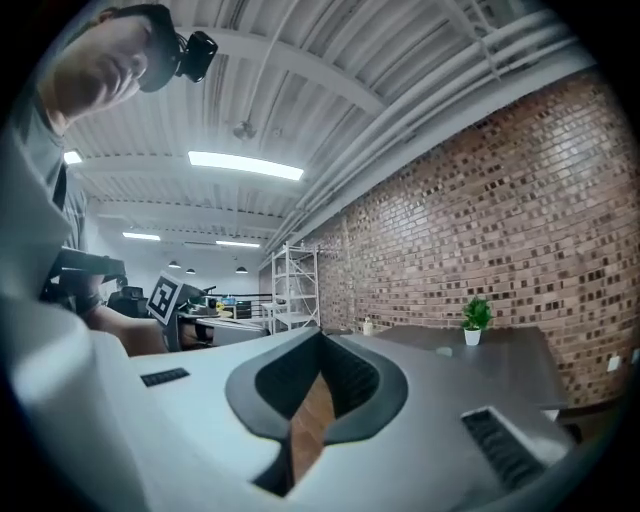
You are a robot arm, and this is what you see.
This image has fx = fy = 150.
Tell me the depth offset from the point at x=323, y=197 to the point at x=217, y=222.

The gap is 2.4 ft.

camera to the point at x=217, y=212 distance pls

It's 9.9 ft away.

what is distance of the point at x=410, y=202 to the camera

4.4 ft, roughly.

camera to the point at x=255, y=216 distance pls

11.4 ft or so.

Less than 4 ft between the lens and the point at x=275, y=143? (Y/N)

N

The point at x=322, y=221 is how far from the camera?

9.2 ft, roughly.

